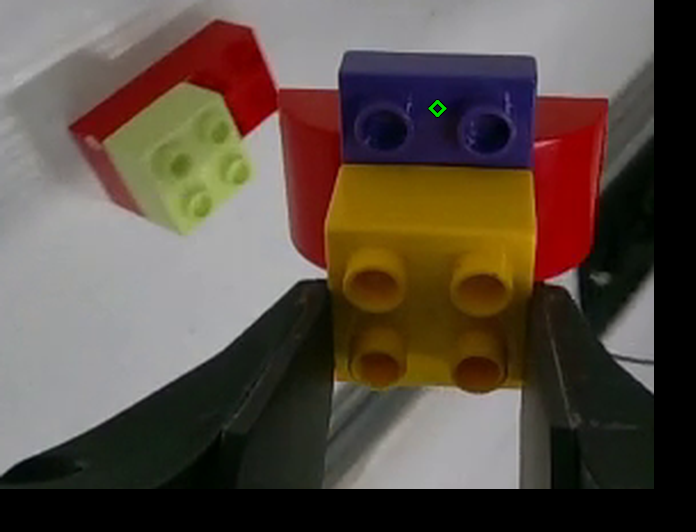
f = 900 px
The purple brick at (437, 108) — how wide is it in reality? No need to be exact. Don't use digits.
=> two centimetres
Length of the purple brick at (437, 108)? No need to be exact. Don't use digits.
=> three centimetres
